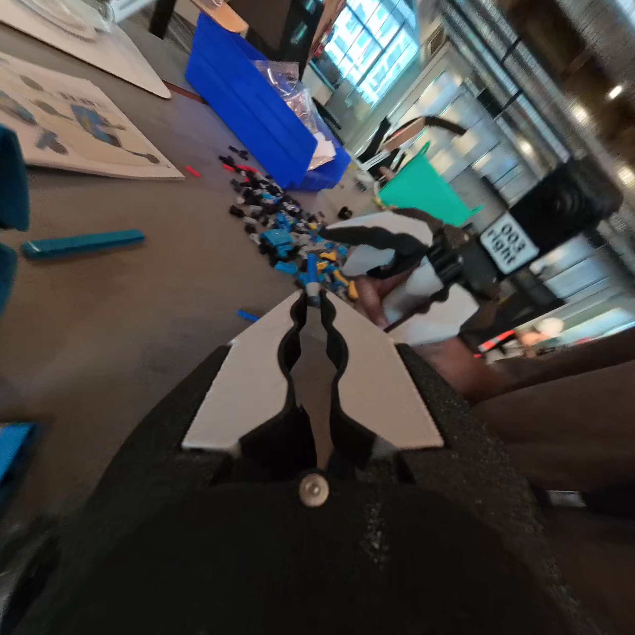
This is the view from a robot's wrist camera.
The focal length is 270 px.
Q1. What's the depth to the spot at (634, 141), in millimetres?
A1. about 3495 millimetres

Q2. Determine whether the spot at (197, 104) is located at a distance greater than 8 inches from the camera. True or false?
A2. true

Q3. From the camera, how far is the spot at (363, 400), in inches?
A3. about 2.9 inches

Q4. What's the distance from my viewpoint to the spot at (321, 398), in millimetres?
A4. about 253 millimetres

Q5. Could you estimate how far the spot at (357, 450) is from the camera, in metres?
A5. about 0.072 metres

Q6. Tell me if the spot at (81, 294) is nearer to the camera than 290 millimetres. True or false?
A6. true

